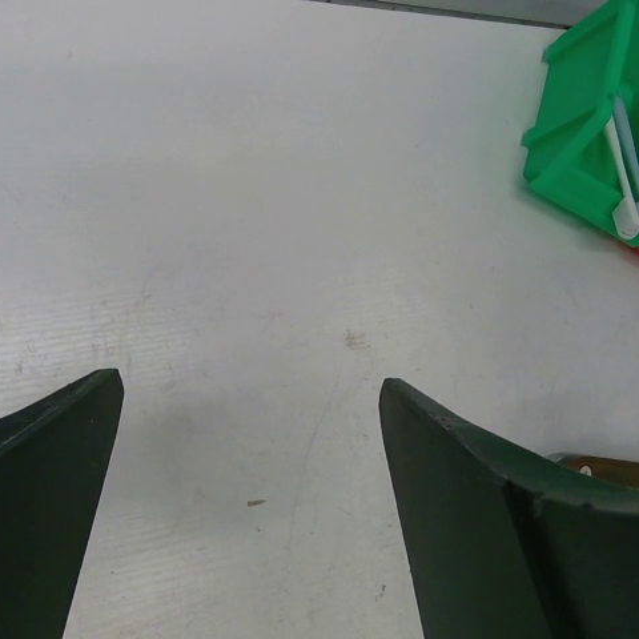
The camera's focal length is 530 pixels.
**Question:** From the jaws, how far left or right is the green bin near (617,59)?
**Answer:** Taken left-right from the claw, the green bin near (617,59) is located 25.7 centimetres right.

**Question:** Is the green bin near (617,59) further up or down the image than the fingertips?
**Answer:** In the image, the green bin near (617,59) appears further up.

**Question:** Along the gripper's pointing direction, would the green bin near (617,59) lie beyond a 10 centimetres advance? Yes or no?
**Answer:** yes

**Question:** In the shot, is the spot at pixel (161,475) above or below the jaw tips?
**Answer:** The spot at pixel (161,475) appears below the jaw tips in the shot.

